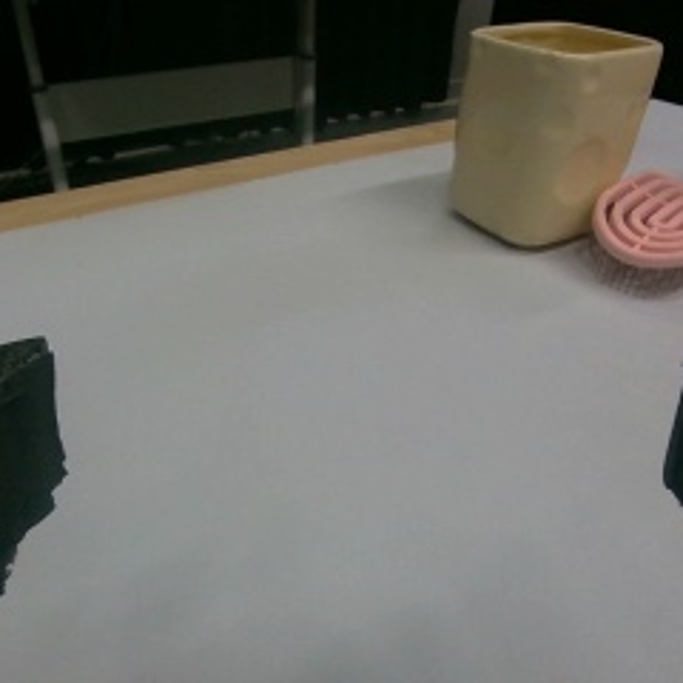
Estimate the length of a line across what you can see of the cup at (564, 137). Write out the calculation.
True span ~ 9.7 cm
Endpoints: (460, 120), (631, 148)
Apparent span = sqrt((631 - 460)**2 + (148 - 120)**2) = 173 px
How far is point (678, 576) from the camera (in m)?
0.20
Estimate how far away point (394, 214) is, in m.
0.41
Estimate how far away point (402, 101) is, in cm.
252.6
